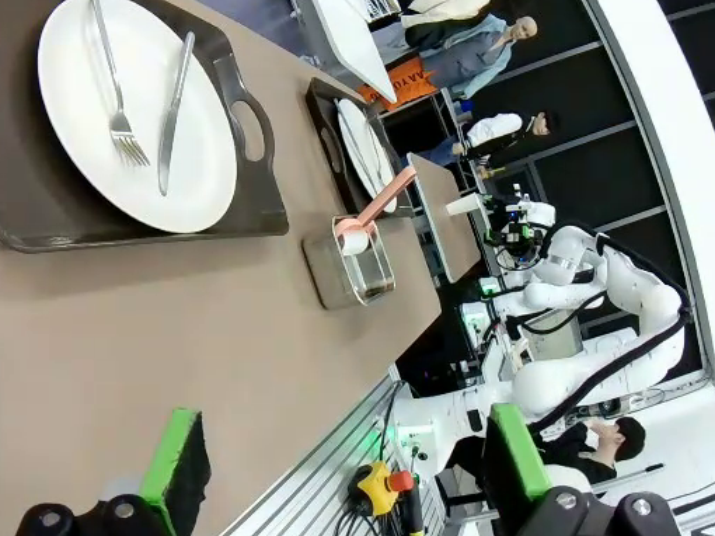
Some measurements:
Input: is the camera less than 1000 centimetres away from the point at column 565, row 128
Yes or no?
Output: yes
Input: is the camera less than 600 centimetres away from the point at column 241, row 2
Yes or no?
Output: yes
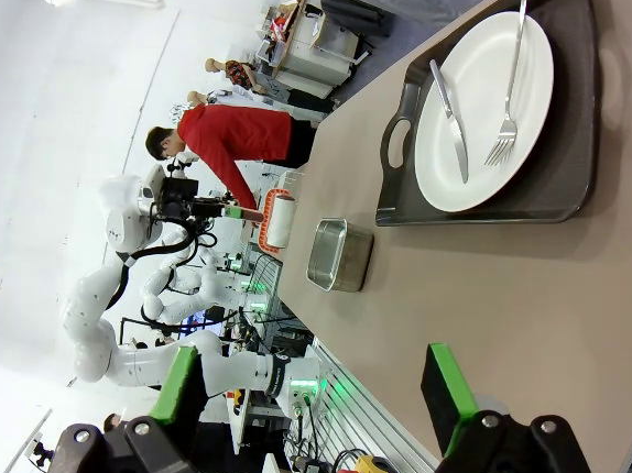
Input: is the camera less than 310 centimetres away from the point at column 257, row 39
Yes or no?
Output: no
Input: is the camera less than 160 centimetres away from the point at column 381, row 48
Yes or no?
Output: no
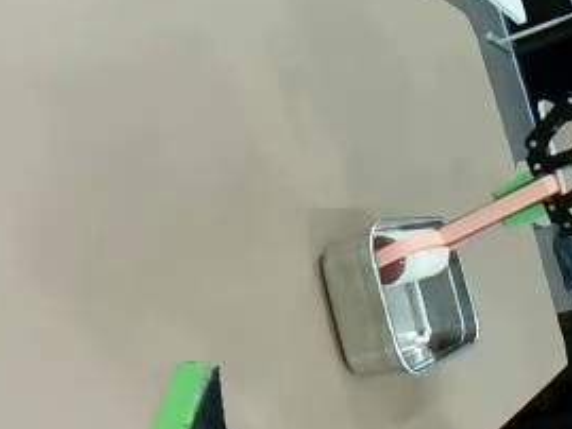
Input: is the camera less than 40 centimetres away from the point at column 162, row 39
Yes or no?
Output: no
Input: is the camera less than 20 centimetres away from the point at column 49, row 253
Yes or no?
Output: no
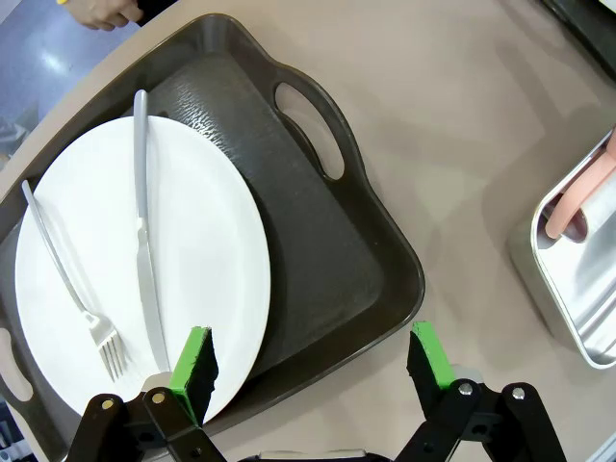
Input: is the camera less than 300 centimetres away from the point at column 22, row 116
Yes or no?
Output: yes
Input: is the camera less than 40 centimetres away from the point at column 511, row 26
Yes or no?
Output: yes
